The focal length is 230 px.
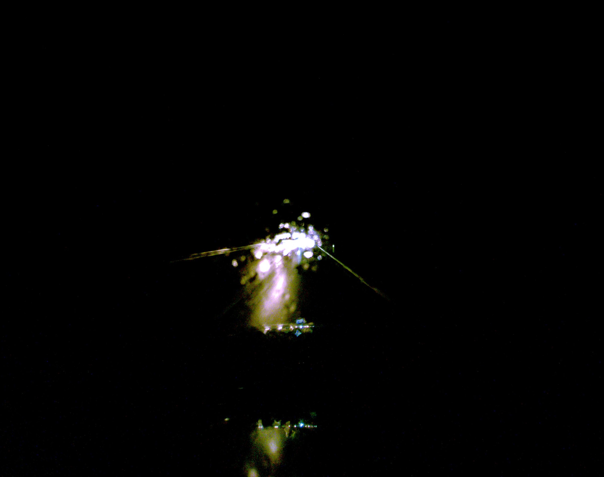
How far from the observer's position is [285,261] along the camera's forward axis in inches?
575

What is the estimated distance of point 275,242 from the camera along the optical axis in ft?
73.3

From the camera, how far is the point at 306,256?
18.9m

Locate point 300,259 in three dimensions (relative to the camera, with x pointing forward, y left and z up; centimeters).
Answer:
(1590, 39, -154)

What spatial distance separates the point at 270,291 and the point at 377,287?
3106 millimetres

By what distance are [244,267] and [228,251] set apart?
22.5 feet

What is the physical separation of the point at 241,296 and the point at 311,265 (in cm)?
673

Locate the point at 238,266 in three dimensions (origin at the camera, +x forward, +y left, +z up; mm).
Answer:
(11894, 3572, -1529)

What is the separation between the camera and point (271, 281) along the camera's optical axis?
7863 millimetres

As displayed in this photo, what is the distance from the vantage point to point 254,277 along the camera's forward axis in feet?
28.3

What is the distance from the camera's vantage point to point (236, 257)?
64.8 ft

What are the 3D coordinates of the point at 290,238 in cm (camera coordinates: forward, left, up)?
(4992, 348, -29)

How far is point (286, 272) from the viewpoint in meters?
9.79

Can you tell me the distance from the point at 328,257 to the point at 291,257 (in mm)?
3180

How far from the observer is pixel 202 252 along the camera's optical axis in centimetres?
1295

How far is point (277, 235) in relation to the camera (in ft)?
73.1

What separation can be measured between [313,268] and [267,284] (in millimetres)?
4080
